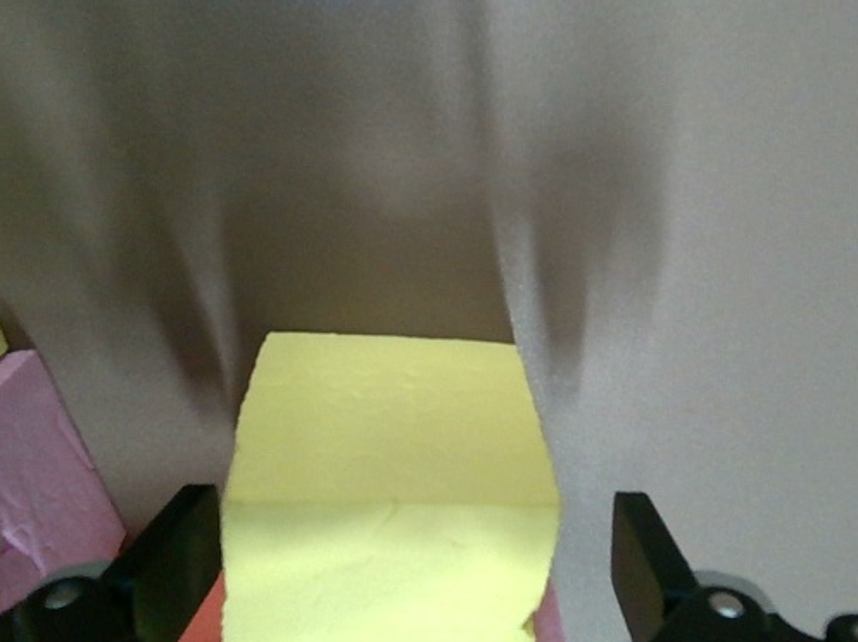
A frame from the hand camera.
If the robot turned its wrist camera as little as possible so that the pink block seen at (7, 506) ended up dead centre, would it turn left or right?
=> left
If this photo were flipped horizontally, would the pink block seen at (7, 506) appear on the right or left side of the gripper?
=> right
